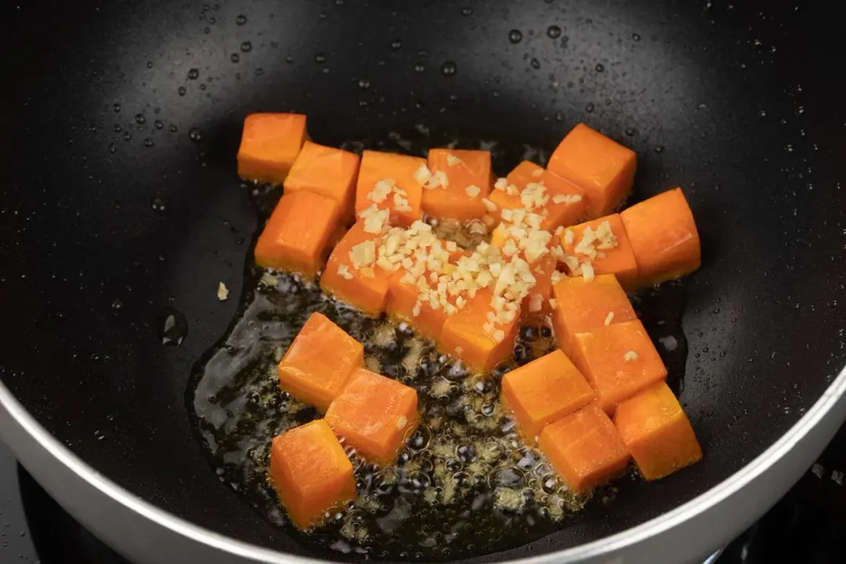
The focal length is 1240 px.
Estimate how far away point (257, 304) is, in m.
0.406
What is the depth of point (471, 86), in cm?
44.6
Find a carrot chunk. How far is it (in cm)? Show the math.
Location: (310, 472)
Edge pixels: (303, 425), (319, 524)
Size in pixels = √((319 − 303)² + (524 − 425)²) = 100 px
Real size ≈ 2.9 cm
Distance from the camera = focal length × real size / size in pixels = 1240 × 2.9 / 100 = 36.0 cm
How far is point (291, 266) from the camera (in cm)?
41.0
